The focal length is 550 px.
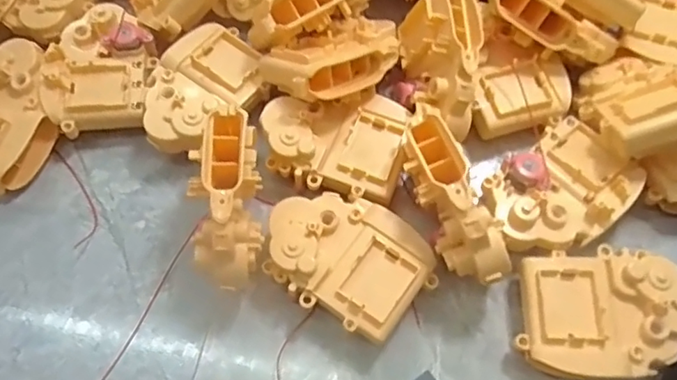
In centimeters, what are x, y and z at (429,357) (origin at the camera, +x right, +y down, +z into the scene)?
(5.5, 10.1, 33.4)

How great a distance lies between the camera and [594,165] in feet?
1.17

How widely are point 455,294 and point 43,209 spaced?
0.914ft

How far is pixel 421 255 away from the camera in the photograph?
0.33 metres

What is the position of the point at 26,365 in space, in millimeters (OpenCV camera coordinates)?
(-187, 105, 334)

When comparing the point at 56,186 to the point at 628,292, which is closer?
the point at 628,292

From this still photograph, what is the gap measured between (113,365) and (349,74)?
232 millimetres

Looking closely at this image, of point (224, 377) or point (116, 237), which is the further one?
point (116, 237)

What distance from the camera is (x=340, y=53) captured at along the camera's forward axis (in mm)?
354

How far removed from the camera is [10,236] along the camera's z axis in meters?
0.37

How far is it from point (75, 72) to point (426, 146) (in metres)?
0.25

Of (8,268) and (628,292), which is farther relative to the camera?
(8,268)

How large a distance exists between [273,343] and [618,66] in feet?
0.97

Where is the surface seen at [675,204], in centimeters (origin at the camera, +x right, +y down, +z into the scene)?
(21.9, 1.0, 35.9)

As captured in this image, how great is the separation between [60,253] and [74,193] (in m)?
0.04

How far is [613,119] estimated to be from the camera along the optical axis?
1.124 ft

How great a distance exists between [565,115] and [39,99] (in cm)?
35.4

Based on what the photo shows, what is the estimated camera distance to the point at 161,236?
0.36 meters

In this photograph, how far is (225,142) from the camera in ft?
1.07

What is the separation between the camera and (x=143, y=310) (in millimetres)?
346

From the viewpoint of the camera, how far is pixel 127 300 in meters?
0.35
